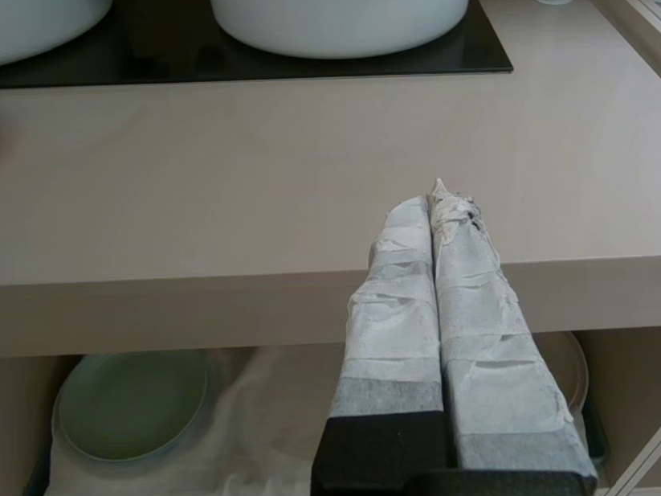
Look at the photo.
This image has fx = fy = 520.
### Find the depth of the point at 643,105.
0.438 m

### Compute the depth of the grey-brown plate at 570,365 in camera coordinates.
0.675 m

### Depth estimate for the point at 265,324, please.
0.371 m

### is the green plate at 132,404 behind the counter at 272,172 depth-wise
Yes

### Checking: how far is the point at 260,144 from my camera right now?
0.446 m

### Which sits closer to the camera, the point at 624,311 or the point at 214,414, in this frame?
The point at 624,311

